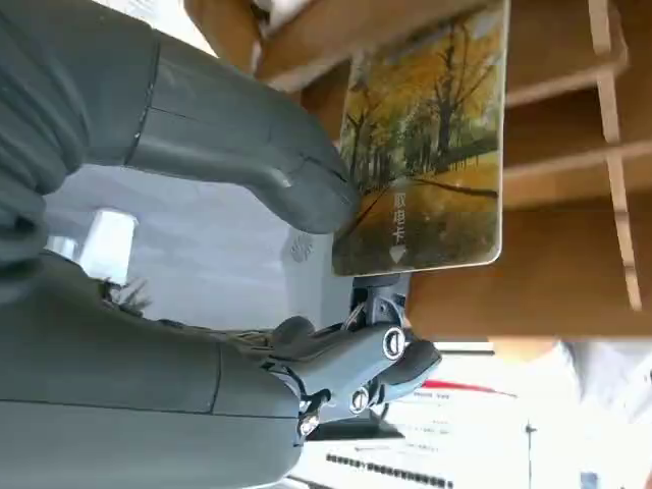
Query: Along the viewing direction, how far away is the spot at (528, 231) (centimetres)? Leave out the unit.
Result: 21.0
Query: Measure the spot at (528, 231) to the spot at (477, 459), straight line. Measure in centimetres. Leave out the unit.
Result: 571.2
Query: farther from camera: the spot at (645, 110) than the spot at (490, 445)? Yes or no?
Result: no
Query: What distance is there between the spot at (490, 445) and the spot at (390, 455) (centimetres)? Leave out the unit.
Result: 132.1
Query: Need to know if the spot at (390, 455) is further from the camera than the spot at (476, 275). Yes or no?
Result: yes
Query: Need depth of the spot at (477, 459) from the camera. Measure in centimetres. Leave out the unit.
Result: 504.2
Query: depth from camera for the spot at (590, 142)
Measure in centimetres. Leave out the unit.
Result: 13.0
